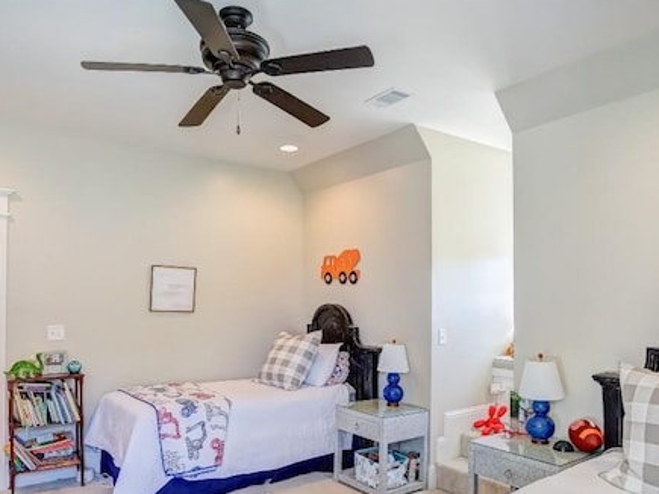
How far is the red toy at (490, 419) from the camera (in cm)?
412.5
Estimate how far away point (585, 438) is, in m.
2.752
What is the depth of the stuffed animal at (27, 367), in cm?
378.1
